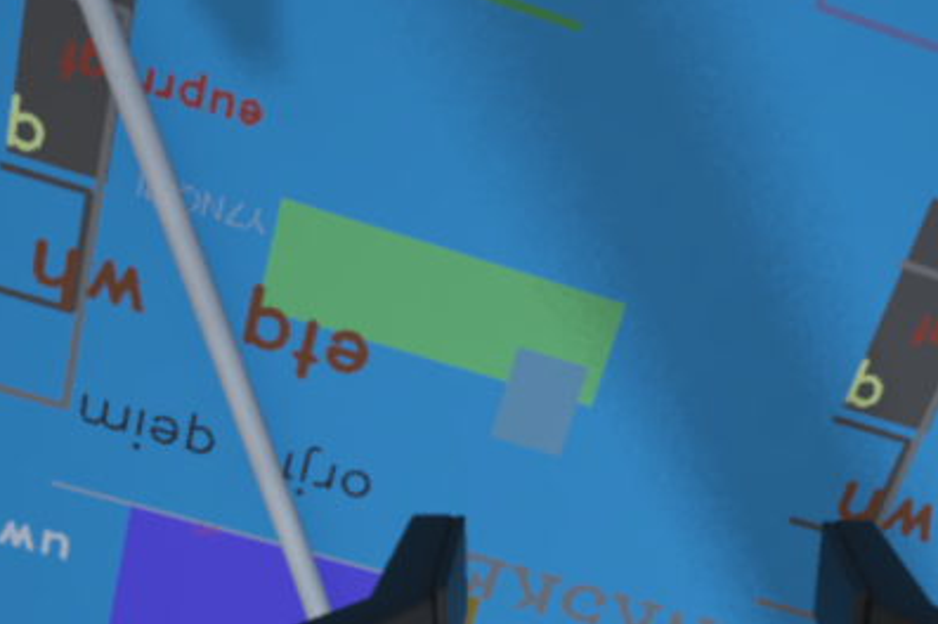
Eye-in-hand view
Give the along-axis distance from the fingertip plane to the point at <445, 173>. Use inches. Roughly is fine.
~3 inches

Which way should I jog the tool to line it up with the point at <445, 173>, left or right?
left

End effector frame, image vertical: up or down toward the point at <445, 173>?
up

